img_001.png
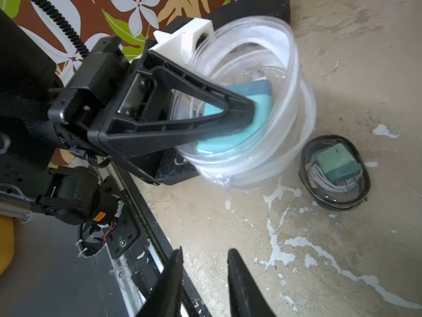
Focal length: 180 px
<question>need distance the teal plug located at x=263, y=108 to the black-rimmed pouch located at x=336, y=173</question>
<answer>About 23.2 centimetres</answer>
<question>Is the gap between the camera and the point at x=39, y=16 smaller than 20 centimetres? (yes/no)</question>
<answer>No</answer>
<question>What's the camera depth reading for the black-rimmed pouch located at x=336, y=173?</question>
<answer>About 26.7 centimetres</answer>
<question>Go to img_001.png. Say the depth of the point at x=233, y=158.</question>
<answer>About 9.2 centimetres</answer>
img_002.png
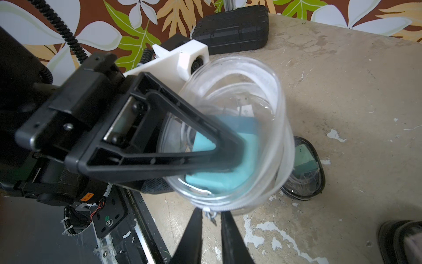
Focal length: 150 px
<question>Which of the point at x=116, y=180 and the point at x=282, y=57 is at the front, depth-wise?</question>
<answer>The point at x=116, y=180</answer>
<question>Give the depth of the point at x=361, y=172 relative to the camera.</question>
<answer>About 26.0 centimetres</answer>
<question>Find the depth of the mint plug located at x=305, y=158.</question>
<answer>About 26.3 centimetres</answer>
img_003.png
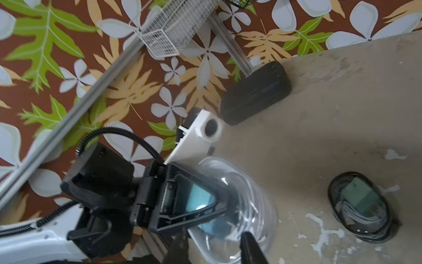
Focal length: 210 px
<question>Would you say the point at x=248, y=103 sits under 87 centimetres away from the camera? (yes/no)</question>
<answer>Yes</answer>
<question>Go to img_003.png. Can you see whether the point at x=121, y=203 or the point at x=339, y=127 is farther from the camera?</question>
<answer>The point at x=339, y=127</answer>
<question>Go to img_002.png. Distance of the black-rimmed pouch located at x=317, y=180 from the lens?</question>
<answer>About 24.5 centimetres</answer>
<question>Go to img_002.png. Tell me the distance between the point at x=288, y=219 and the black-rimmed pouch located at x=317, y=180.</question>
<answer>About 7.9 centimetres</answer>
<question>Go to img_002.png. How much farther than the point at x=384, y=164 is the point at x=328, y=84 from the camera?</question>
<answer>About 10.2 centimetres</answer>
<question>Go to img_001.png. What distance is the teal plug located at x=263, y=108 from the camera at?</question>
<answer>About 9.8 centimetres</answer>
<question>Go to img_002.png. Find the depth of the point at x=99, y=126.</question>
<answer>About 8.1 centimetres</answer>
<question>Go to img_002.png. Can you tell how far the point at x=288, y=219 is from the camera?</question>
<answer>About 25.5 centimetres</answer>
